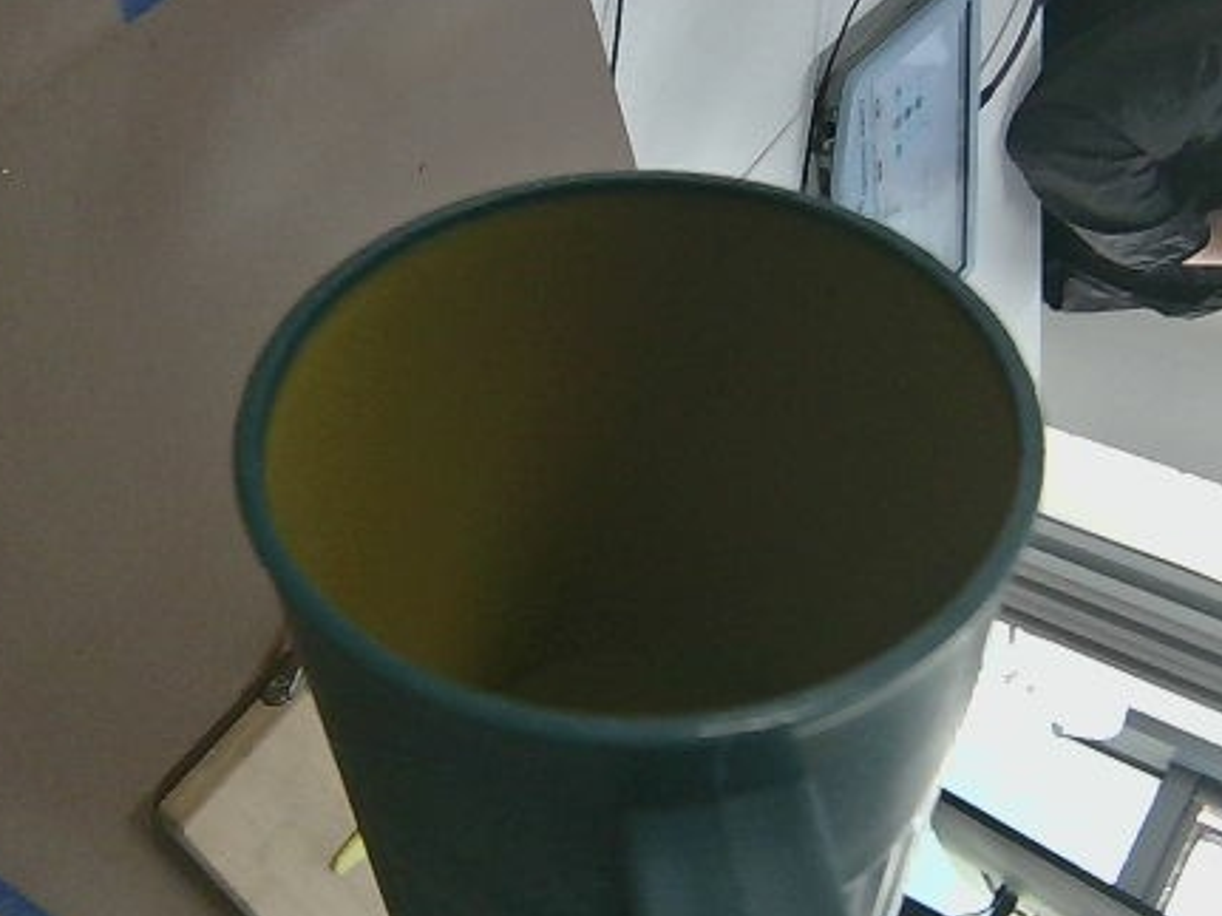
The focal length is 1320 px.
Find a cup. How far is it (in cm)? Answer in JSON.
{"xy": [659, 750], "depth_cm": 10.0}
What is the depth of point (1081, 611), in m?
0.624
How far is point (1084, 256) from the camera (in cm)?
153.9
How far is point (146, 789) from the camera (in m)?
0.501
